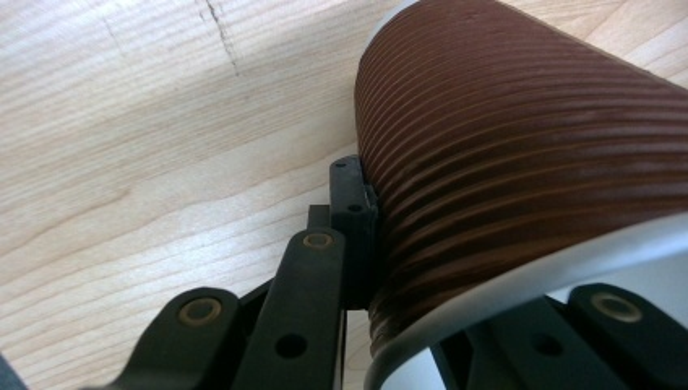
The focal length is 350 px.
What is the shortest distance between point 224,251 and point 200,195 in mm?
29

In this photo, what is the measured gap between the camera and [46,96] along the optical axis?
0.140 metres

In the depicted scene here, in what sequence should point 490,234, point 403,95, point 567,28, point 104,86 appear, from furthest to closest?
1. point 567,28
2. point 104,86
3. point 403,95
4. point 490,234

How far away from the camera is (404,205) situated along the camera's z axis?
8.1 cm

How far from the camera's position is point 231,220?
164 mm

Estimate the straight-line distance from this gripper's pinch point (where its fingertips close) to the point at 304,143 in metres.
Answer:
0.062

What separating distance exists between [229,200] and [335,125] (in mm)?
59

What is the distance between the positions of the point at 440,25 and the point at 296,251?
0.083 metres

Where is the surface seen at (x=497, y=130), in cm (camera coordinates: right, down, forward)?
(3.1, -1.3, 7.1)

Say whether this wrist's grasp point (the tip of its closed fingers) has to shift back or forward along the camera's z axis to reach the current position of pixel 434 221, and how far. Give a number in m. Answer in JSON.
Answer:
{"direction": "back", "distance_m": 0.040}

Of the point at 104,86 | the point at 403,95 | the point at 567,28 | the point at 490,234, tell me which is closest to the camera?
the point at 490,234

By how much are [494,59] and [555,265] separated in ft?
0.176

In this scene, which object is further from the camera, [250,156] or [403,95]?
[250,156]

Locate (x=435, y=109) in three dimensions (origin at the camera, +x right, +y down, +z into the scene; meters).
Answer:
(0.022, -0.020, 0.084)

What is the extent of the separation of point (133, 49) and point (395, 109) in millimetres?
113

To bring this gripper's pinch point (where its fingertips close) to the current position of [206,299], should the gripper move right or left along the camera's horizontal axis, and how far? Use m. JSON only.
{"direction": "left", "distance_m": 0.035}

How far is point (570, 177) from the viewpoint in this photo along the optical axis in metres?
0.060

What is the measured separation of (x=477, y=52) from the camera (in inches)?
3.50

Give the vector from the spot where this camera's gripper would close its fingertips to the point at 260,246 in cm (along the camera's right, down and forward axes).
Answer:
(-5.0, 2.3, 5.8)

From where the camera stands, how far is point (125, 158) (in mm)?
150

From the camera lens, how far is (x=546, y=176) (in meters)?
0.062

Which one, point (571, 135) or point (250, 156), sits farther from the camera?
point (250, 156)

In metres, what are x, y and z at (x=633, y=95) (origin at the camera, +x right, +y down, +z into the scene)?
(0.056, -0.020, 0.068)

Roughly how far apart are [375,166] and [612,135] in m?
0.053

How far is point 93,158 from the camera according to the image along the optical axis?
14.8 cm

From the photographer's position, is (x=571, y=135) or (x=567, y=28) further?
(x=567, y=28)

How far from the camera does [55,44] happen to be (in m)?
0.136
